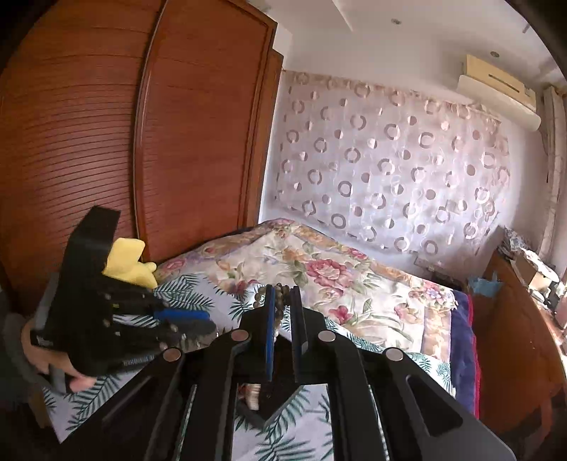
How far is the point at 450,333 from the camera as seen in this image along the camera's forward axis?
738mm

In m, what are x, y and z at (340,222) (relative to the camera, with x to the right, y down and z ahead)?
(0.559, -0.163, 2.070)

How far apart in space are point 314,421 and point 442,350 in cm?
77.9

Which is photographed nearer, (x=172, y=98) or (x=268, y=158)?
(x=172, y=98)

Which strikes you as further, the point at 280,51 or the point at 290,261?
the point at 280,51

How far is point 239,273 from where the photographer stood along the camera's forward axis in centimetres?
94.0

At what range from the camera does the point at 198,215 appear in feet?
3.62

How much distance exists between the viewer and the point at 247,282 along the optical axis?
3.020ft

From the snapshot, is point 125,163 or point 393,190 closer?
point 125,163

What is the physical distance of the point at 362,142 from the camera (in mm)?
1720

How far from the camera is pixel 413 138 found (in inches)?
57.76

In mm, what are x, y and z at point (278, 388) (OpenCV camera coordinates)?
(-5, 191, 233)

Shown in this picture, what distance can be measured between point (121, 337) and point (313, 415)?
0.27 metres

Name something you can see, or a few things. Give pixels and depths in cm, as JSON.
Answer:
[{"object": "wooden wardrobe", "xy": [106, 141], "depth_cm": 56.0}]

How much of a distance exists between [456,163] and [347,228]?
122.9 cm

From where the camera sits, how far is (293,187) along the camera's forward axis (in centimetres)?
221.9

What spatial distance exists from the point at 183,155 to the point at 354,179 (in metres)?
1.50

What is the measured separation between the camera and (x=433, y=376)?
20.50 inches
